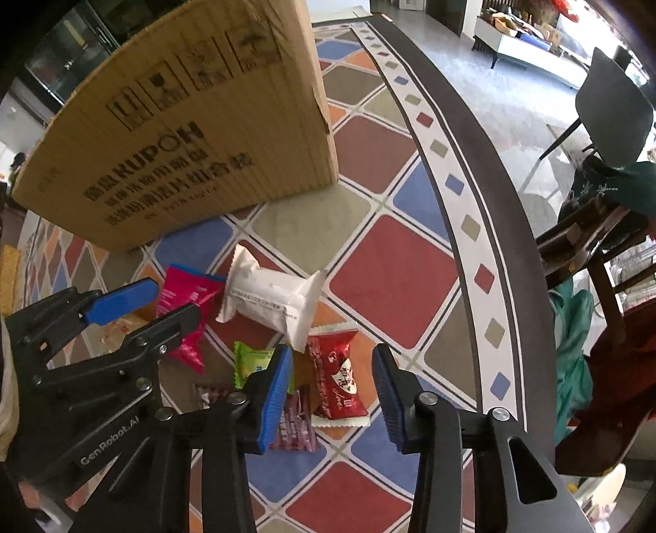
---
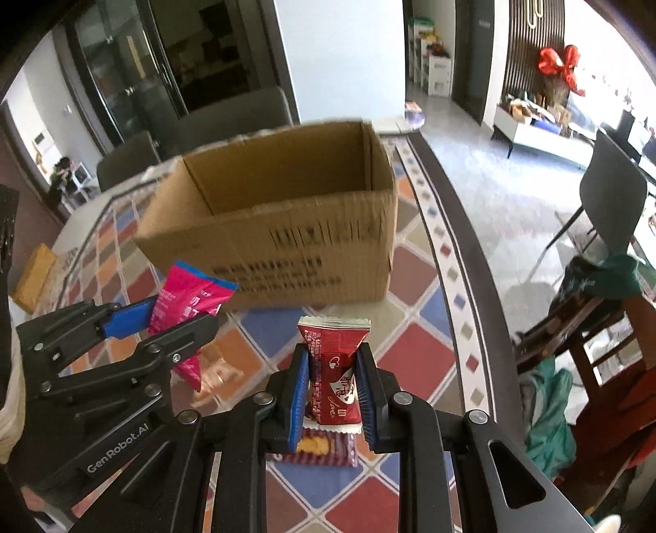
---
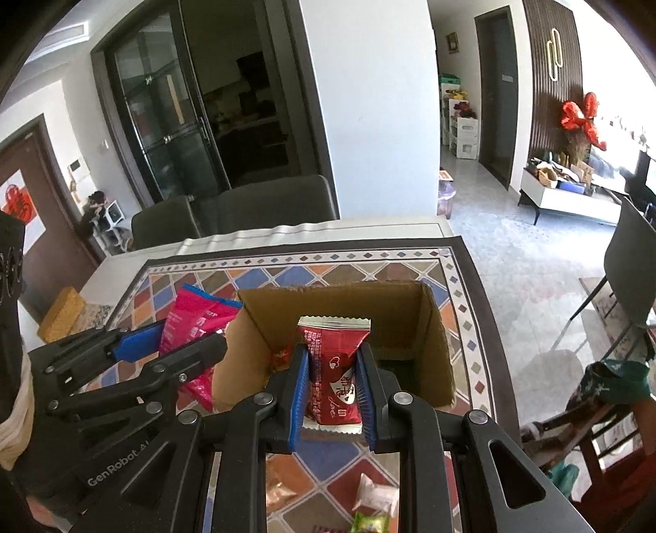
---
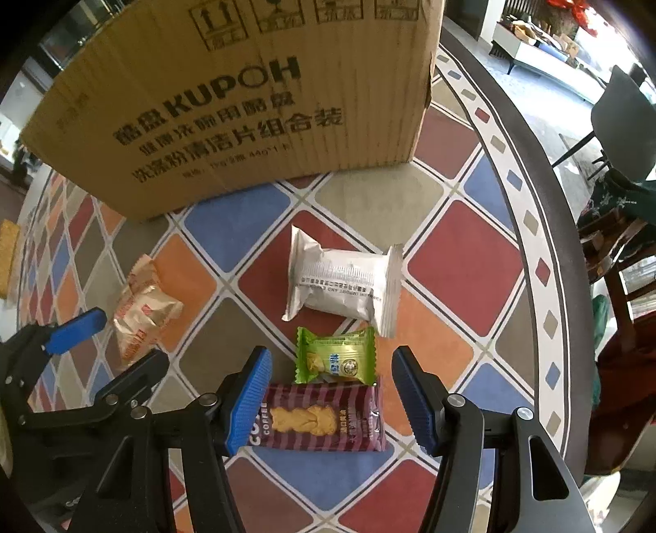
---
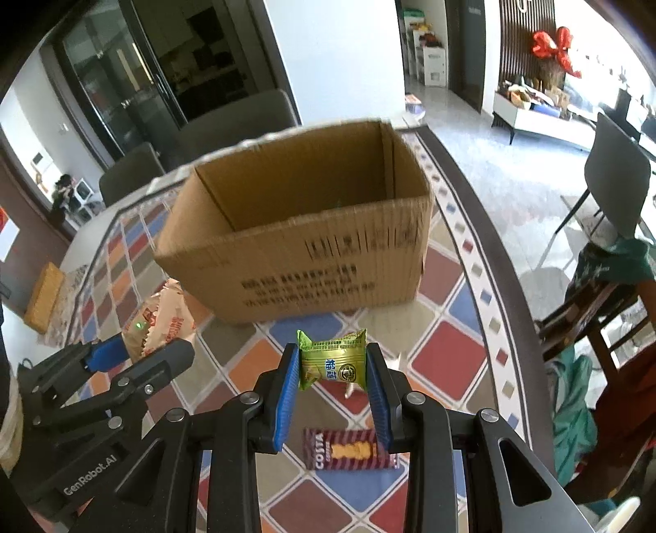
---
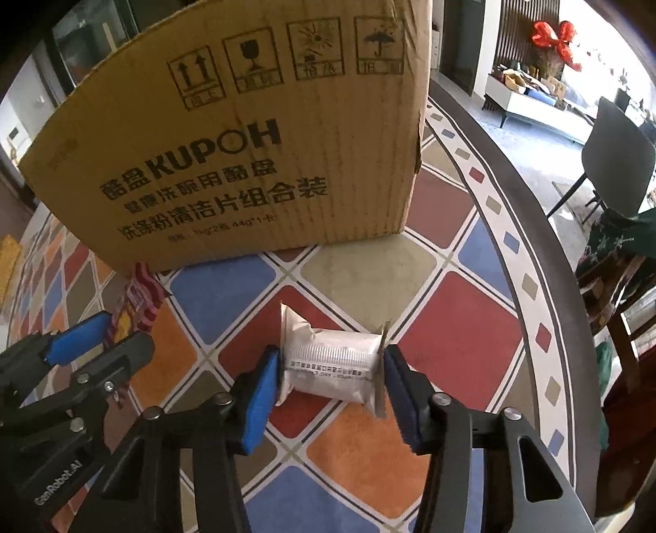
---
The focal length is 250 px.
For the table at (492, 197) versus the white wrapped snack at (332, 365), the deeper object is the table.
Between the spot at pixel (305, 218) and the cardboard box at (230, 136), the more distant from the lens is the spot at pixel (305, 218).
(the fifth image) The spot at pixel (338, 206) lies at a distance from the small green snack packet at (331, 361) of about 261 mm.
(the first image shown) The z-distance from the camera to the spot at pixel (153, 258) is 191 mm.
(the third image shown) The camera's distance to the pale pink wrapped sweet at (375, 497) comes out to 208 mm.
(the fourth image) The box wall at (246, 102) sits 90 mm from the camera.
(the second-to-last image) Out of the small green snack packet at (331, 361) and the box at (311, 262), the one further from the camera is the box.
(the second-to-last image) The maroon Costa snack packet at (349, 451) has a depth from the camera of 204 mm.
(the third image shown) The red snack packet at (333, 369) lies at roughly 112 mm from the camera.
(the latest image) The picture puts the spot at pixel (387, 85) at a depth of 70 mm.
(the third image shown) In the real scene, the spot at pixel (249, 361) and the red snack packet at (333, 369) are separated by 240 mm, point to point.
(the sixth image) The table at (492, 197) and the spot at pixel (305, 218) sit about 162 mm from each other.
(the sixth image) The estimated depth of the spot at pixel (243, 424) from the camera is 68 mm.
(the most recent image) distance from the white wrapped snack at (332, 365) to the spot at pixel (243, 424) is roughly 50 mm
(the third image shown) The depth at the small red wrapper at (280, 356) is 372 mm.
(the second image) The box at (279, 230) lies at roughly 177 mm from the camera.
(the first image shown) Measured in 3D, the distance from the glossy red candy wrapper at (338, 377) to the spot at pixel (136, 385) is 102 mm.
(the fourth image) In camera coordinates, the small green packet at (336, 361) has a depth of 124 mm.
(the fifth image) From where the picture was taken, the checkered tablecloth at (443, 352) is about 244 mm away.
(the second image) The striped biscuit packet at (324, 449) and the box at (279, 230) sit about 199 mm from each other.
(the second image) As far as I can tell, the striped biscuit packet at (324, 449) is 201 mm from the camera.
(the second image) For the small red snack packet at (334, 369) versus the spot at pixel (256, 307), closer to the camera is the small red snack packet at (334, 369).
